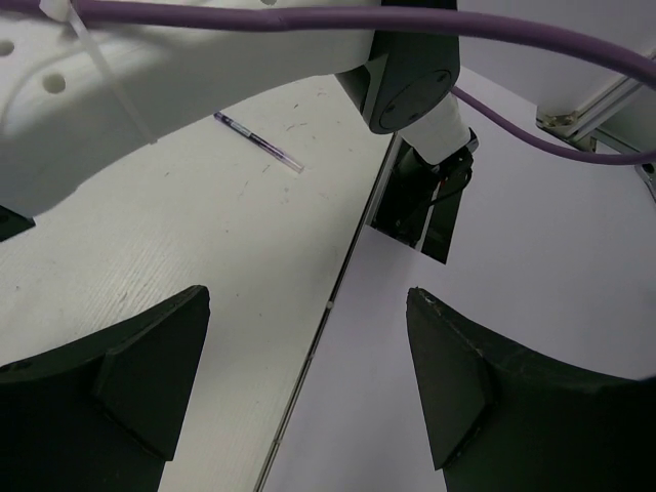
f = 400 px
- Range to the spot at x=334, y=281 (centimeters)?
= 50.6
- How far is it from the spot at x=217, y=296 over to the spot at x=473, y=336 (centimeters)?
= 39.7
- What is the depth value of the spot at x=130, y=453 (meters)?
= 0.091
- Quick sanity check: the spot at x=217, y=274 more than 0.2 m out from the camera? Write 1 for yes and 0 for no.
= 1
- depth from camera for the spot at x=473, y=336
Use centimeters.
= 9.6
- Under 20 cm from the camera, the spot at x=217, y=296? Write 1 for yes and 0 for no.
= 0
